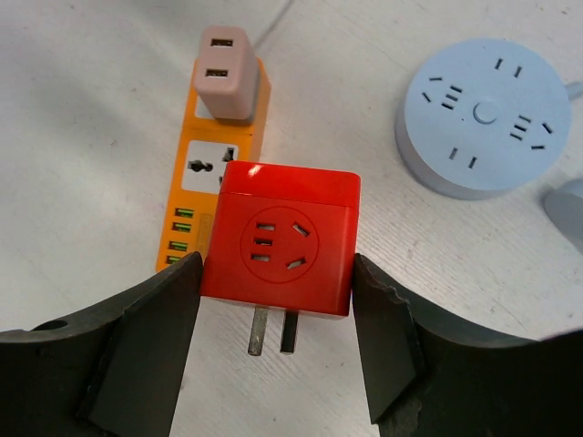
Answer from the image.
- width of the glossy red cube adapter in scene (mm): 57
- viewer distance to the light blue round socket located at <483, 125> (mm): 220
- the orange power strip camera distance (mm): 233
